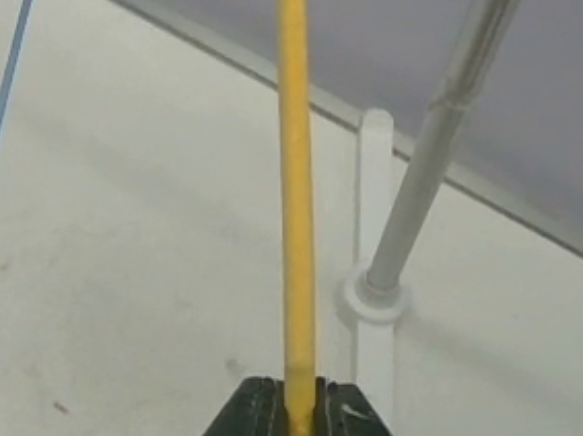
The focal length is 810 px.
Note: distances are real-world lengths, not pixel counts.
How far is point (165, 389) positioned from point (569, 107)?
0.399 meters

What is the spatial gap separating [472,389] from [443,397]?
1.03 inches

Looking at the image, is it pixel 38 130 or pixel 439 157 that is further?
pixel 38 130

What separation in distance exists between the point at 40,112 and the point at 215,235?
0.192 metres

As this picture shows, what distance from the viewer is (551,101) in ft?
2.234

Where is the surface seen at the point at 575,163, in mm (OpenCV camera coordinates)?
(249, -47, 710)

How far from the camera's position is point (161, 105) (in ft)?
2.429

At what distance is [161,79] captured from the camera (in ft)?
2.484

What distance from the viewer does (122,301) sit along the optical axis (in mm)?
627

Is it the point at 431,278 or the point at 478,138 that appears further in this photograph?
the point at 478,138

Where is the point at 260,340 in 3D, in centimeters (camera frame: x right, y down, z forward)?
(-2.4, 9.6, 63.0)

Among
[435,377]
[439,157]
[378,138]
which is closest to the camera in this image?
[439,157]

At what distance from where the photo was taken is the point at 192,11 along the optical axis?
803 millimetres

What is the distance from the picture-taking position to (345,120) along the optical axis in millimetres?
769

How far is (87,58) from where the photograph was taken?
75.5 cm

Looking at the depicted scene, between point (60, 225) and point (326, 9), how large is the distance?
299 millimetres

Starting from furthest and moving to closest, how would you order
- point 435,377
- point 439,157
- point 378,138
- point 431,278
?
point 378,138, point 431,278, point 435,377, point 439,157

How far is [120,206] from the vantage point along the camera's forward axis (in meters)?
0.675

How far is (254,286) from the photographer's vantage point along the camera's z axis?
65.4 cm

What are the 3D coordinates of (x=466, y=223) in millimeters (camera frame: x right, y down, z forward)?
(157, 5, 728)

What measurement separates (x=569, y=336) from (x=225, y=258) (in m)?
0.299

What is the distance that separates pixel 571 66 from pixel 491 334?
0.225 m

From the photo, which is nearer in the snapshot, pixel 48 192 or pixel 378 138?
pixel 48 192
